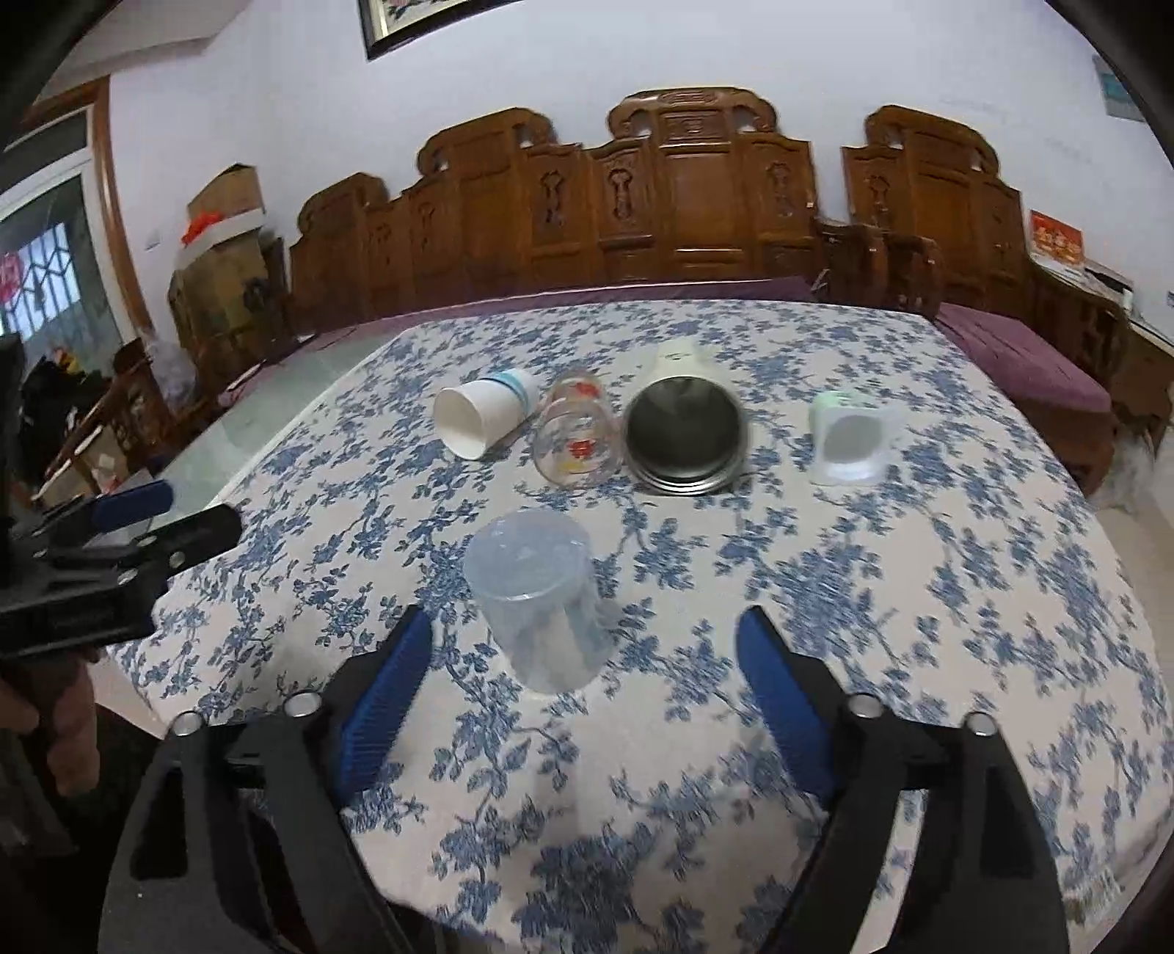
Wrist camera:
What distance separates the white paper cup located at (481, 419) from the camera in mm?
Around 370 mm
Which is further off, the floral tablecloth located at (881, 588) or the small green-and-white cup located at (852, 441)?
The small green-and-white cup
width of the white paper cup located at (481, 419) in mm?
Around 60 mm
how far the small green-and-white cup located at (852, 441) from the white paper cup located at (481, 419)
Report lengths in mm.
Around 294 mm
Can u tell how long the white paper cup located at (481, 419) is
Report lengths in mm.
Around 105 mm
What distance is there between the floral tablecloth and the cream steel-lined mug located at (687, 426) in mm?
Around 179 mm
